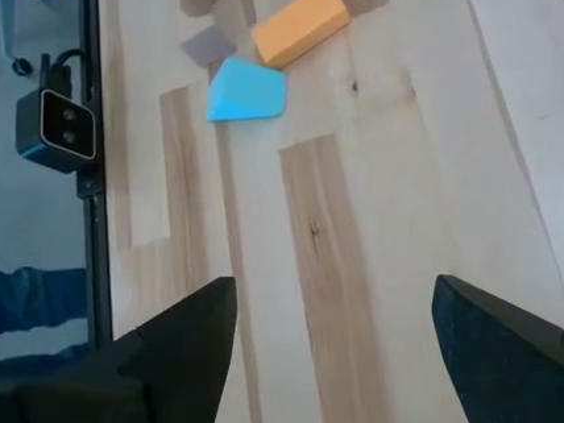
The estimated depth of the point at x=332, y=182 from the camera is 25.7 centimeters.
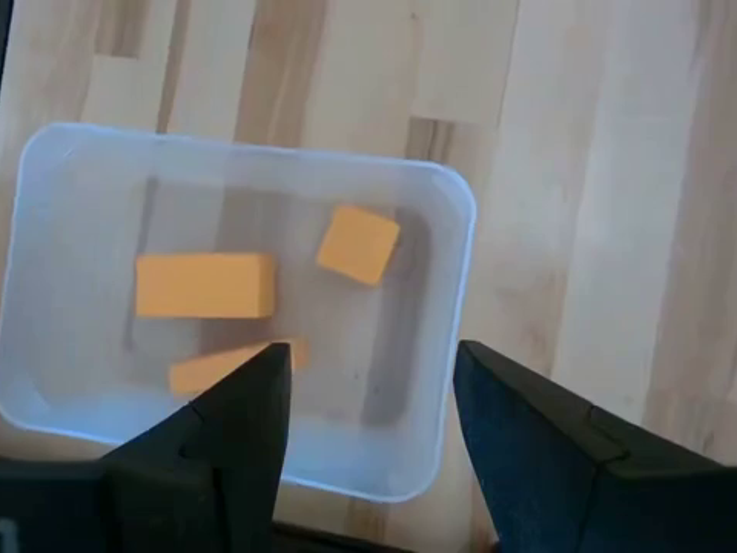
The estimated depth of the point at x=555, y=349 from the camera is 24.7 centimeters.
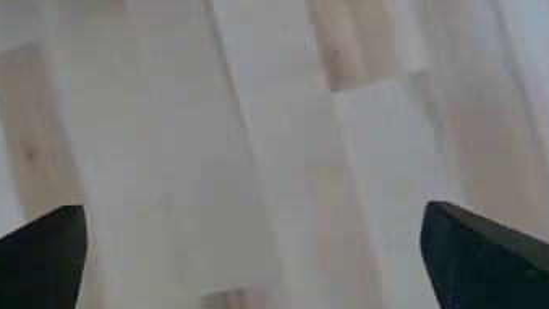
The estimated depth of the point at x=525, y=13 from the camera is 23.8 centimeters.
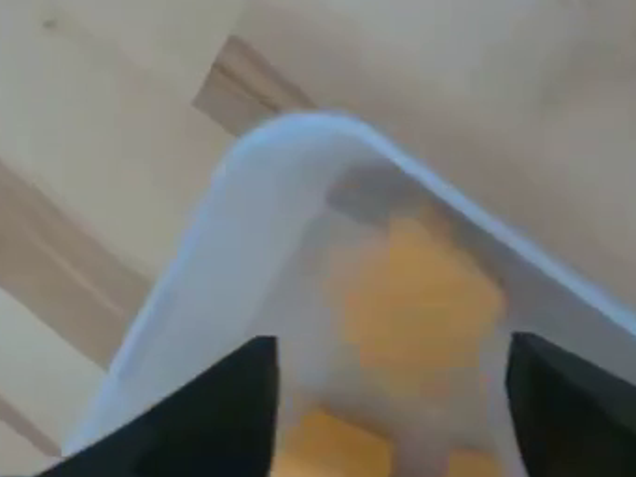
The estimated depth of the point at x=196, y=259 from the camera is 18.3 centimeters.
